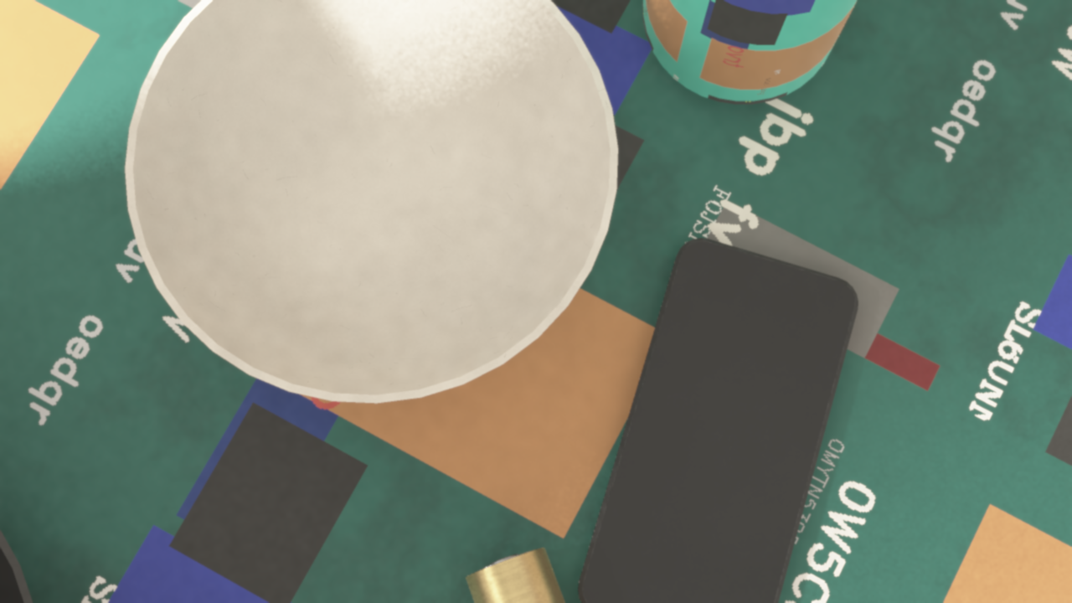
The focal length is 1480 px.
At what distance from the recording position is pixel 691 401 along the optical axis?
599mm

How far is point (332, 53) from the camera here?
2.030ft

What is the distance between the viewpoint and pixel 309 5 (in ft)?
1.978

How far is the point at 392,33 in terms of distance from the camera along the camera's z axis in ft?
2.024

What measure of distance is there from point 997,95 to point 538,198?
205 mm

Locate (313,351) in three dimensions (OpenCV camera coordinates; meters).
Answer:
(-0.088, 0.020, 0.585)

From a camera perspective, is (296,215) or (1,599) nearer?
(1,599)

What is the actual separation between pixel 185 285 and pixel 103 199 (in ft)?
0.278

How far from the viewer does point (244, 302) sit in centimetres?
58.9

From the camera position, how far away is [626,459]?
1.950 feet

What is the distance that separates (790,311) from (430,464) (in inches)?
6.31

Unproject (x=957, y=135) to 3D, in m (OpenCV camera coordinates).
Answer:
(0.180, -0.071, 0.632)

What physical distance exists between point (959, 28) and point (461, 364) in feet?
0.876

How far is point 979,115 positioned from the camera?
633 mm

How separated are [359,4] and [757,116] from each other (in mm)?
175

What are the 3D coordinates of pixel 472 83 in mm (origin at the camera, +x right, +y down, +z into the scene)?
(-27, -92, 621)

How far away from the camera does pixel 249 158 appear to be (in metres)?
0.615

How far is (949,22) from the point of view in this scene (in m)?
0.642
